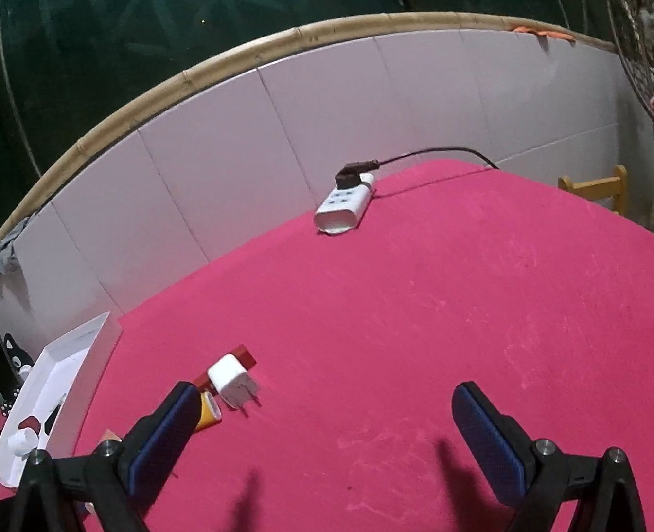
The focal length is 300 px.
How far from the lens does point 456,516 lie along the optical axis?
9.2cm

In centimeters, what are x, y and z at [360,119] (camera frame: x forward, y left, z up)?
(43.7, -5.3, 23.6)

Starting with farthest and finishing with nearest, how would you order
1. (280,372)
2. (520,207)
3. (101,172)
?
(101,172), (520,207), (280,372)

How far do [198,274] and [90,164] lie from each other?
0.262 metres

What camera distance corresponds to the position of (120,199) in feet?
1.230

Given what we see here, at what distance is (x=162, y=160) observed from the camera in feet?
1.235

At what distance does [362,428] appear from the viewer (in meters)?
0.154

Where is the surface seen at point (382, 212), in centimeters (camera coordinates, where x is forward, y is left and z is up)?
(37.3, -7.1, 6.8)

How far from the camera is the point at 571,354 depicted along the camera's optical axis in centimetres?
12.9

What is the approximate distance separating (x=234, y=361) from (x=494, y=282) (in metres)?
0.206

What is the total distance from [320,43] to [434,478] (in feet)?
1.869

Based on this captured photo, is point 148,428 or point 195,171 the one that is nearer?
point 148,428

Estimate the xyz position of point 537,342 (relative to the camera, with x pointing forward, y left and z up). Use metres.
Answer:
(0.148, -0.132, -0.044)

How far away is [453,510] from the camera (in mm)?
95

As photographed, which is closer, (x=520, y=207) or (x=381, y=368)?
(x=381, y=368)

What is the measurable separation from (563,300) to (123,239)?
0.550 metres

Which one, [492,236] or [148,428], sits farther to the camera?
[492,236]

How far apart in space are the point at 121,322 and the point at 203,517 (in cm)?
40.8

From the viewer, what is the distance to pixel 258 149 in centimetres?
41.5

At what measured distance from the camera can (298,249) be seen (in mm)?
373

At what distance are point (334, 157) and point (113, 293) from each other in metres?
0.439

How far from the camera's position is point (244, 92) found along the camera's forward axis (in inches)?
14.72

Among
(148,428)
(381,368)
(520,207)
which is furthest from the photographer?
(520,207)
